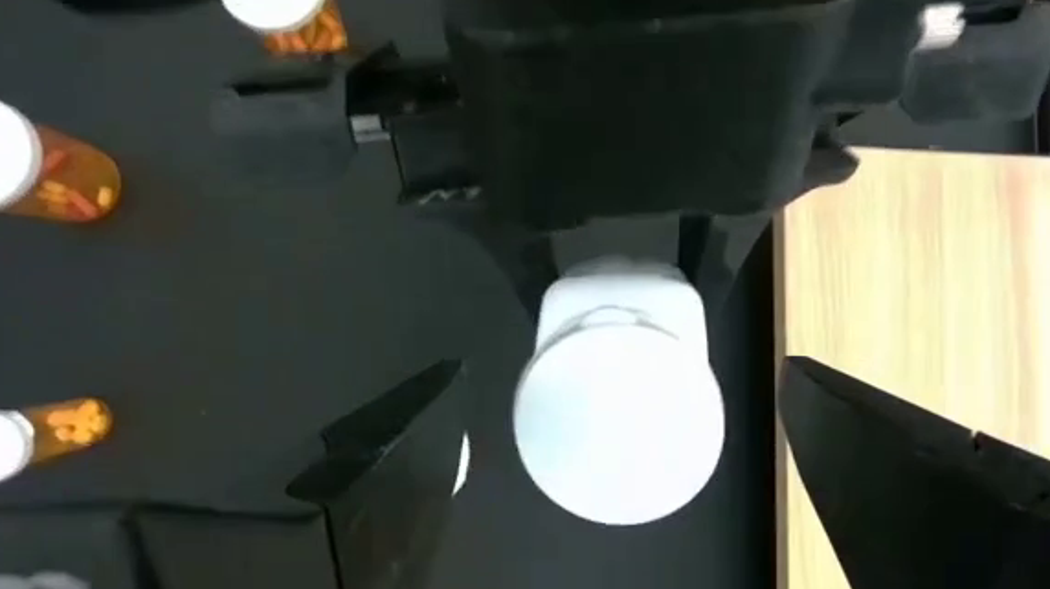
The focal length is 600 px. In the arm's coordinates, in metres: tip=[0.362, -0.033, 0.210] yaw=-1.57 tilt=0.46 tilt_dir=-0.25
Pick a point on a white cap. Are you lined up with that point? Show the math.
White cap: at (615, 411)
Spot straight below the gripper: (622, 379)
Offset right in the picture ≈ -0.001 m
Offset up in the picture ≈ -0.005 m
Picture right, in the arm's axes = (cos(yaw), sin(yaw)) = (cos(-1.57), sin(-1.57)) = (0.001, -1.000)
Picture up, in the arm's axes = (-sin(yaw), cos(yaw)) = (1.000, 0.001)
Move = offset right · picture right + offset up · picture up = -0.001 · (0.001, -1.000) + (-0.005) · (1.000, 0.001) = (-0.005, 0.001) m
Goal = tip + move = (0.362, -0.033) + (-0.005, 0.001) = (0.357, -0.032) m
Distance to move = √((-0.005)² + 0.001²) = 0.005 m
Lined up (within 0.02 m)? 0.005 < 0.02, so yes
